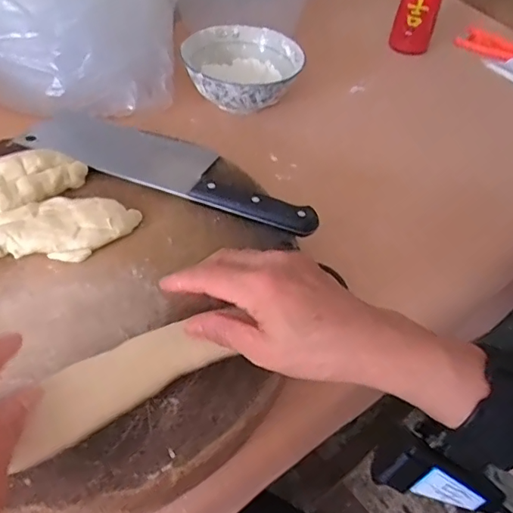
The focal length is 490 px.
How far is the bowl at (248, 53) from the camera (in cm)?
62.1
